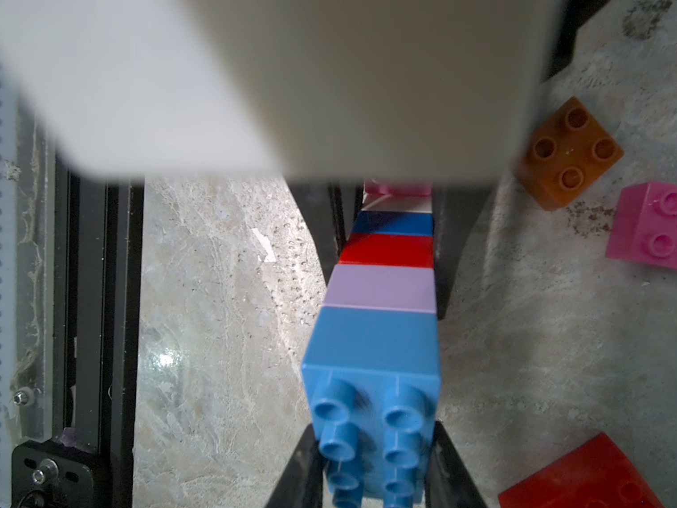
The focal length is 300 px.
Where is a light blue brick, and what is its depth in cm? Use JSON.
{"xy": [373, 347], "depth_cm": 7.3}
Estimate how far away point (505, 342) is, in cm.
15.1
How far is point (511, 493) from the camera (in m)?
0.151
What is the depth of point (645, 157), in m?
0.132
